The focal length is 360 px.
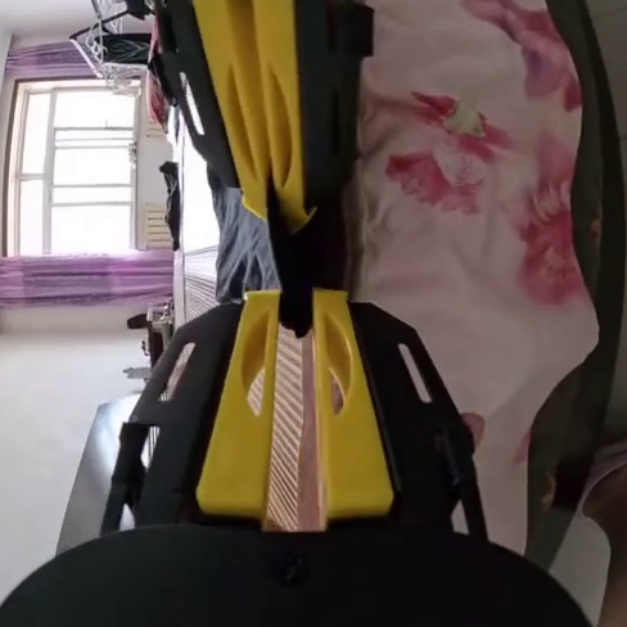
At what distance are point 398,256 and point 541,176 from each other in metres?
0.143

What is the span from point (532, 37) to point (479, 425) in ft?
1.082

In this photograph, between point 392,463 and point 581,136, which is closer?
point 392,463

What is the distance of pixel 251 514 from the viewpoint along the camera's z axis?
0.063 m

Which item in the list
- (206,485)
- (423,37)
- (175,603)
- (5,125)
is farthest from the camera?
(5,125)

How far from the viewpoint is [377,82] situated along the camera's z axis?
24.4 centimetres

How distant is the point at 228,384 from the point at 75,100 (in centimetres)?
518.8

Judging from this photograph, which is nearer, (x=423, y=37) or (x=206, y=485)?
(x=206, y=485)

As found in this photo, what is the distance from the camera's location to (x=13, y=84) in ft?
9.433

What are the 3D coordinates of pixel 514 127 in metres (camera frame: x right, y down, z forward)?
(0.160, -0.142, 0.237)

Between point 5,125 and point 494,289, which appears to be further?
point 5,125

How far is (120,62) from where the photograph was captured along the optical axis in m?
2.631

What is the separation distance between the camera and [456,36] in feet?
0.721

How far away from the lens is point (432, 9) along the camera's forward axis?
8.54 inches

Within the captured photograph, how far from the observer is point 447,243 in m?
0.257

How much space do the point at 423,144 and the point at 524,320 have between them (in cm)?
15.6

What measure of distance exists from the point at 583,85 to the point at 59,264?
15.932ft

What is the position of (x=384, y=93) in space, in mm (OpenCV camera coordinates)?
(57, -167, 244)

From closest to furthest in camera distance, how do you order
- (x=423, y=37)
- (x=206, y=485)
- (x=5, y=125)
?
(x=206, y=485) → (x=423, y=37) → (x=5, y=125)

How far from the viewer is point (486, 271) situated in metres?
0.256

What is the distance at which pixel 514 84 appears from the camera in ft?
0.745

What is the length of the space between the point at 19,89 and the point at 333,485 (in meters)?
5.414

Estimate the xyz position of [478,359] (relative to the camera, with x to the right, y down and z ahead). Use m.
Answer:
(0.126, 0.035, 0.262)
